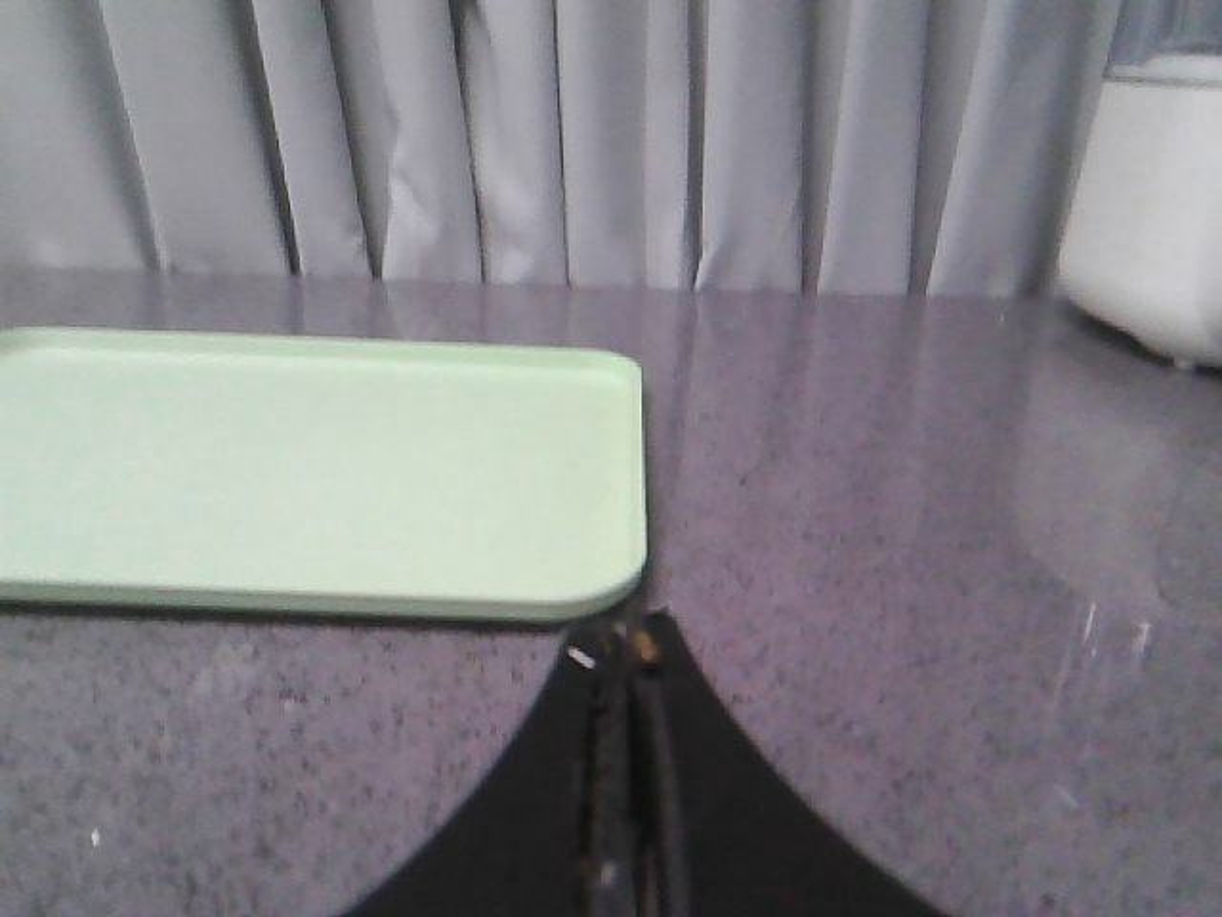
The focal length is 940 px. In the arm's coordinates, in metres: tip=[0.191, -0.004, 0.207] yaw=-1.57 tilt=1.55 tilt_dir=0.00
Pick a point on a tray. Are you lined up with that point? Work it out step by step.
Tray: pixel (239, 472)
Where the gripper would land if lowered vertically: below the image
Gap right in the image ≈ -0.164 m
Gap up in the image ≈ 0.274 m
Image right, in the arm's axes = (cos(yaw), sin(yaw)) = (cos(-1.57), sin(-1.57)) = (0.001, -1.000)
Image up, in the arm's axes = (-sin(yaw), cos(yaw)) = (1.000, 0.001)
Move = gap right × image right + gap up × image up = -0.164 × (0.001, -1.000) + 0.274 × (1.000, 0.001) = (0.274, 0.164) m
Target = tip + move = (0.191, -0.004) + (0.274, 0.164) = (0.465, 0.160) m
Length of the move = √(0.274² + 0.164²) = 0.319 m
Lined up (within 0.02 m)? 0.319 ≥ 0.02, so no
